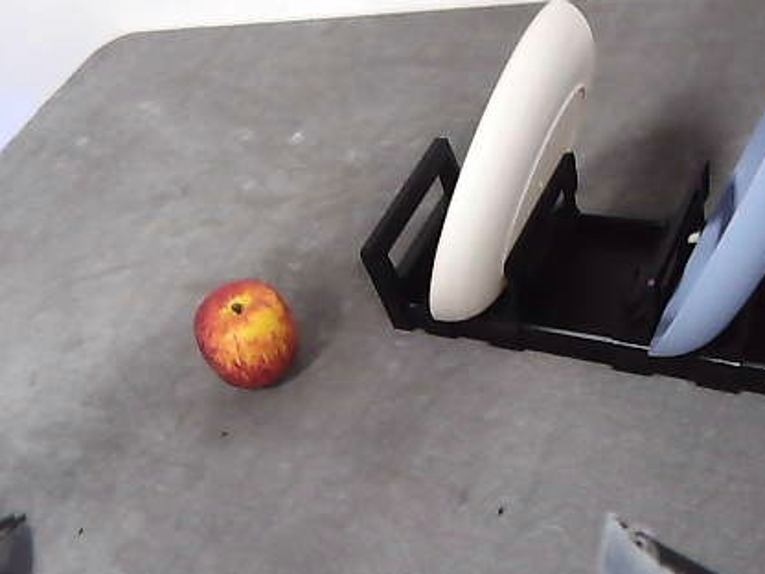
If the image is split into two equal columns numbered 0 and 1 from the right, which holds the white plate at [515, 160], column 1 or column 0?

Column 0.

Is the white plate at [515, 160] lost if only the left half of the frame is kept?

Yes.

